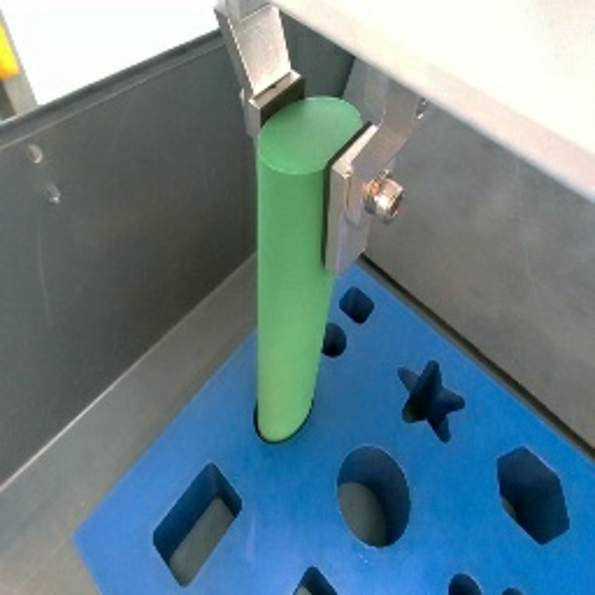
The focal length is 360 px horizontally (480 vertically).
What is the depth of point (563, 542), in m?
0.202
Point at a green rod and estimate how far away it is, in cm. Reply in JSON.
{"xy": [296, 147], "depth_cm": 11.0}
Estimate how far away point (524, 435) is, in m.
0.232
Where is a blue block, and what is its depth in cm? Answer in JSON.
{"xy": [400, 412], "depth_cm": 23.3}
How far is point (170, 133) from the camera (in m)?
0.256
